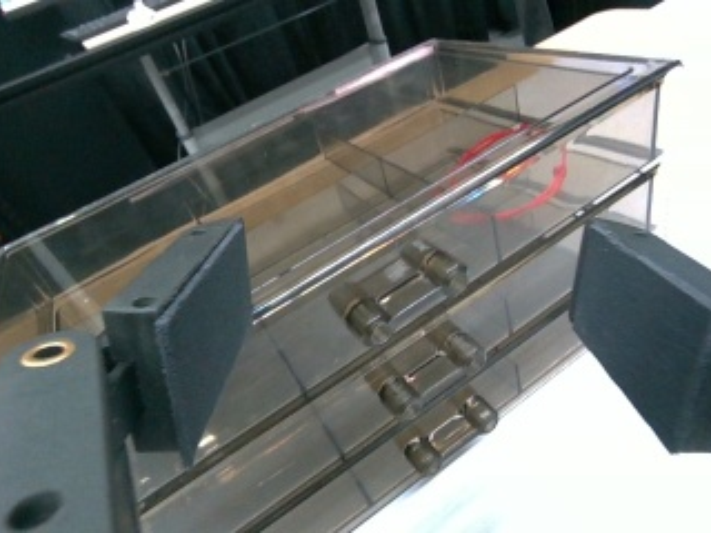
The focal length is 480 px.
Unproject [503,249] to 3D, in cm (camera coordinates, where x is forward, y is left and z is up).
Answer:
(14.9, -4.6, 0.5)

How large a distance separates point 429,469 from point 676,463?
0.274 ft

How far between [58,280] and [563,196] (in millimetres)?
201

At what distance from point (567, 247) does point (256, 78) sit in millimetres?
1750

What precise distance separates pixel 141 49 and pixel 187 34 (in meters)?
0.100

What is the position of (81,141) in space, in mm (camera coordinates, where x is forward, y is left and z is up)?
(1563, 869, 398)

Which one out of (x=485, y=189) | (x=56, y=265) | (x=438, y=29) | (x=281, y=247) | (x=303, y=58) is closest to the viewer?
(x=485, y=189)

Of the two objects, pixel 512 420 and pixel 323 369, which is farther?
pixel 512 420

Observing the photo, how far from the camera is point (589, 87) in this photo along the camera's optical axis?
0.569ft

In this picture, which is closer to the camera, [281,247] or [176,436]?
[176,436]

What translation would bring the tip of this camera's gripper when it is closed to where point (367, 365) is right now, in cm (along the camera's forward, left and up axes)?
(3.2, 1.1, -2.7)

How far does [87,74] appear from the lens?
2.945 ft

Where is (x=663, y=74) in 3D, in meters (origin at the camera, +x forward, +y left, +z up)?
(0.148, -0.098, 0.061)

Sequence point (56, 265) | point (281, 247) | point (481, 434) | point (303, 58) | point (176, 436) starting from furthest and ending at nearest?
point (303, 58), point (281, 247), point (56, 265), point (481, 434), point (176, 436)

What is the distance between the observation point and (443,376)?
158 millimetres

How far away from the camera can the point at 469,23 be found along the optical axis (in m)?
2.027

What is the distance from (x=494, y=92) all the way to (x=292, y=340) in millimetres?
160

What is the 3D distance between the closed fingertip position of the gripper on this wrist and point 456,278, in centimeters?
2.6

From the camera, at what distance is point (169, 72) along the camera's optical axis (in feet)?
5.023

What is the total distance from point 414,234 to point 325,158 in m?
0.122

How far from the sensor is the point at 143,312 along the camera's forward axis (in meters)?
0.069

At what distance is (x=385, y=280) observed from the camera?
13.1 cm

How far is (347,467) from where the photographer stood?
0.158 metres

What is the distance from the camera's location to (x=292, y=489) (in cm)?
15.0

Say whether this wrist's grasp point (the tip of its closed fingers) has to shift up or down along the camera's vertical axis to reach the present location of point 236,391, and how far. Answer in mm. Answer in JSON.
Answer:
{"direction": "down", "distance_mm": 30}

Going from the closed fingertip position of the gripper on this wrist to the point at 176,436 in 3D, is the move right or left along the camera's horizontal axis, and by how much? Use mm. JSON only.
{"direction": "left", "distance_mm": 42}

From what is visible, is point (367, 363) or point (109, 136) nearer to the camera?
point (367, 363)
